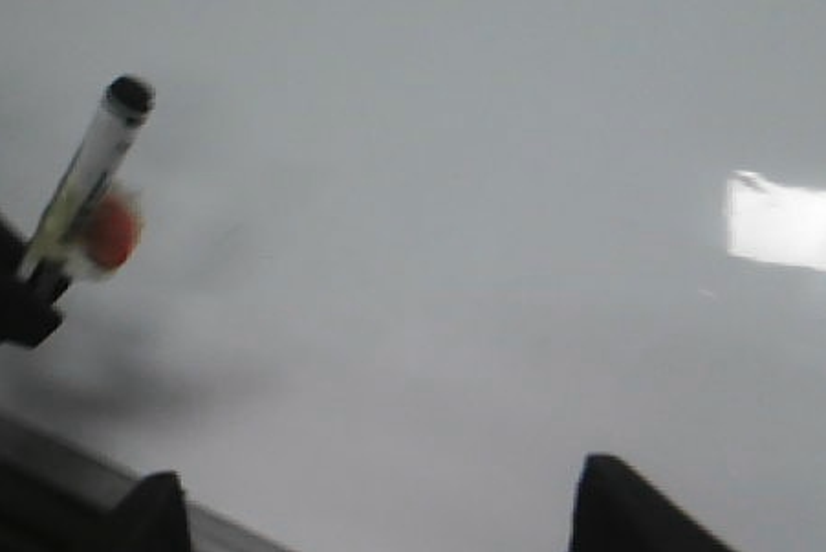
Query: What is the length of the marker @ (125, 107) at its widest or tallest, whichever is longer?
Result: roughly 0.082 m
